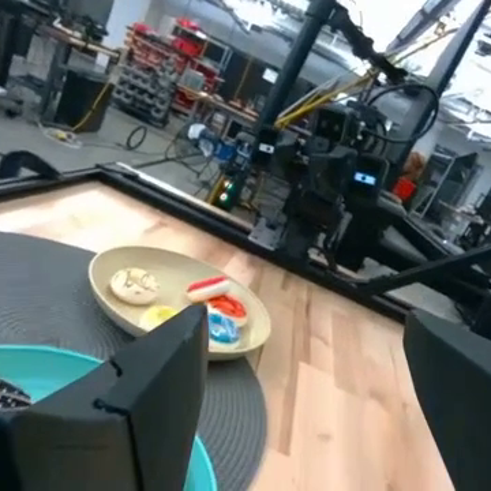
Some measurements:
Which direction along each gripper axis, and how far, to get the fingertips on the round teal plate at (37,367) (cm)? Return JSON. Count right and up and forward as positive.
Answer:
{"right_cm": -15.9, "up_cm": -10.7, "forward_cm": 13.8}
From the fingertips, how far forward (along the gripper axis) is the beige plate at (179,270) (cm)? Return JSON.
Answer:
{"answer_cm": 38.8}
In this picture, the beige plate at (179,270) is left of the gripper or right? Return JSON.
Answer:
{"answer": "left"}
